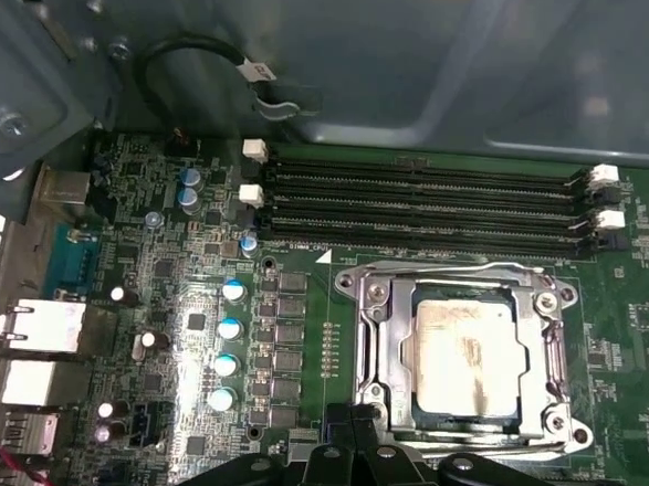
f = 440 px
### I'd like the distance from the camera to the spot at pixel (334,479).
Options: 0.152 m | 0.096 m
0.096 m

### Work out how far the spot at pixel (483,7) is from the camera's viewpoint.
Options: 0.268 m | 0.128 m
0.128 m

### depth of the cpu cover seen at (381,351)
Options: 0.168 m | 0.266 m | 0.106 m | 0.420 m
0.168 m

### how far apart the spot at pixel (590,341) and the cpu cover seen at (381,351)
Options: 0.089 m | 0.155 m
0.089 m

### Judging from the image, how far is the spot at pixel (334,479) from the spot at pixel (396,402)?
Options: 0.048 m | 0.070 m
0.070 m

### I'd like to know how much farther the spot at pixel (590,341) is than the spot at pixel (106,426) from where the camera is.
Options: 0.030 m | 0.056 m | 0.008 m | 0.016 m
0.030 m

